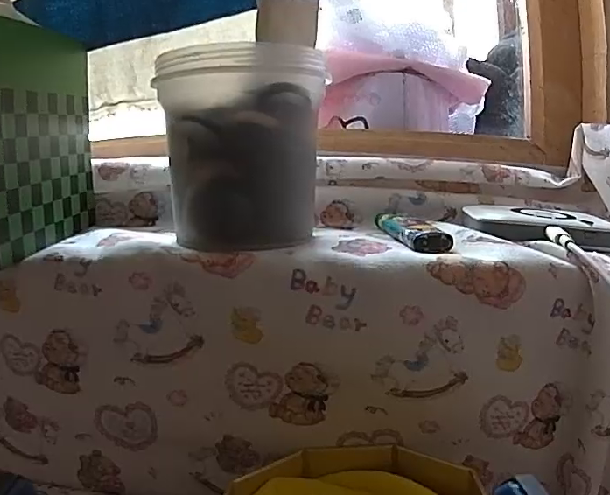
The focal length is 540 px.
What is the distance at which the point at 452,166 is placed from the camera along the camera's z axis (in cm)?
35.0

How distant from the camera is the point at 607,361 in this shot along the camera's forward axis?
230 millimetres

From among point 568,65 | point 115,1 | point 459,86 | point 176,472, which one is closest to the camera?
point 176,472

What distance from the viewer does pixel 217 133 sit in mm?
255

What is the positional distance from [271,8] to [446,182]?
16.6cm

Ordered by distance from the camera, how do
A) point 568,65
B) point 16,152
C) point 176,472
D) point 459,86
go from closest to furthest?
point 16,152 < point 176,472 < point 568,65 < point 459,86

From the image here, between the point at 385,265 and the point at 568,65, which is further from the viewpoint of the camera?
the point at 568,65

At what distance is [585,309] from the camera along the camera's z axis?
9.56 inches

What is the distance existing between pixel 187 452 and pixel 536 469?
0.192m

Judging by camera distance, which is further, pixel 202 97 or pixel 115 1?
pixel 115 1

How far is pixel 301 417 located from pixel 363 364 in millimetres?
44

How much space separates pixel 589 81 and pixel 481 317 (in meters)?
0.244

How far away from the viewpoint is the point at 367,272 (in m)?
0.243

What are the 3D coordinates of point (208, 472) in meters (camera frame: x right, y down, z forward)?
(-0.051, 0.120, 0.266)

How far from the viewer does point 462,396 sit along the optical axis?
24.7 centimetres

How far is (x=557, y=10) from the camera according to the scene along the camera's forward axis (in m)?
0.369

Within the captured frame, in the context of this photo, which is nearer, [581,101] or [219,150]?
[219,150]

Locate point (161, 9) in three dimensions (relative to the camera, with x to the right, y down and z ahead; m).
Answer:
(-0.083, -0.146, 0.292)

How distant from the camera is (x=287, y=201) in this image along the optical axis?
26.9 centimetres

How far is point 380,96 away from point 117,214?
22.5cm

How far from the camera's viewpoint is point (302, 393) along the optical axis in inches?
10.17

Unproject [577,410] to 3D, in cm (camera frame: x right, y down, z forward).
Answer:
(14.4, 8.0, 24.5)

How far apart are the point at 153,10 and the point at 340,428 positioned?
26.2cm
